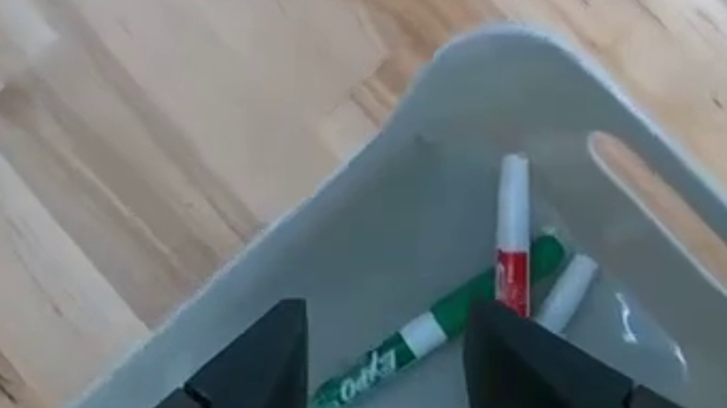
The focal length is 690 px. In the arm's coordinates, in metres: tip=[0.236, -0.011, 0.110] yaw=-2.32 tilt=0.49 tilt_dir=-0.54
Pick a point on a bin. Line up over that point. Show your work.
Bin: pixel (657, 353)
Spot straight below the gripper: (400, 306)
Gap right in the picture ~ 0.082 m
Gap up in the picture ~ -0.014 m
Picture right, in the arm's axes = (cos(yaw), sin(yaw)) = (cos(-2.32), sin(-2.32)) = (-0.681, -0.732)
Picture up, in the arm's axes = (-sin(yaw), cos(yaw)) = (0.732, -0.681)
Move = gap right * picture right + gap up * picture up = 0.082 * (-0.681, -0.732) + (-0.014) * (0.732, -0.681) = (-0.066, -0.050) m
Goal = tip + move = (0.236, -0.011) + (-0.066, -0.050) = (0.170, -0.061) m
Length of the move = sqrt((-0.066)**2 + (-0.050)**2) = 0.083 m
Lined up before the move (within 0.02 m)? 0.083 >= 0.02, so no
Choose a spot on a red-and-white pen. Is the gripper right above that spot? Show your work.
Red-and-white pen: pixel (513, 239)
Spot straight below the gripper: (400, 306)
Gap right in the picture ~ 0.035 m
Gap up in the picture ~ 0.021 m
Picture right, in the arm's axes = (cos(yaw), sin(yaw)) = (cos(-2.32), sin(-2.32)) = (-0.681, -0.732)
Picture up, in the arm's axes = (-sin(yaw), cos(yaw)) = (0.732, -0.681)
Move = gap right * picture right + gap up * picture up = 0.035 * (-0.681, -0.732) + 0.021 * (0.732, -0.681) = (-0.008, -0.040) m
Goal = tip + move = (0.236, -0.011) + (-0.008, -0.040) = (0.228, -0.051) m
Length of the move = sqrt((-0.008)**2 + (-0.040)**2) = 0.041 m
Lined up (within 0.02 m)? 0.041 >= 0.02, so no
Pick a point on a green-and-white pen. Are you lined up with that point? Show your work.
Green-and-white pen: pixel (434, 338)
Spot straight below the gripper: (400, 306)
Gap right in the picture ~ 0.011 m
Gap up in the picture ~ -0.010 m
Picture right, in the arm's axes = (cos(yaw), sin(yaw)) = (cos(-2.32), sin(-2.32)) = (-0.681, -0.732)
Picture up, in the arm's axes = (-sin(yaw), cos(yaw)) = (0.732, -0.681)
Move = gap right * picture right + gap up * picture up = 0.011 * (-0.681, -0.732) + (-0.010) * (0.732, -0.681) = (-0.015, -0.001) m
Goal = tip + move = (0.236, -0.011) + (-0.015, -0.001) = (0.221, -0.012) m
Length of the move = sqrt((-0.015)**2 + (-0.001)**2) = 0.015 m
Lined up (within 0.02 m)? 0.015 < 0.02, so yes
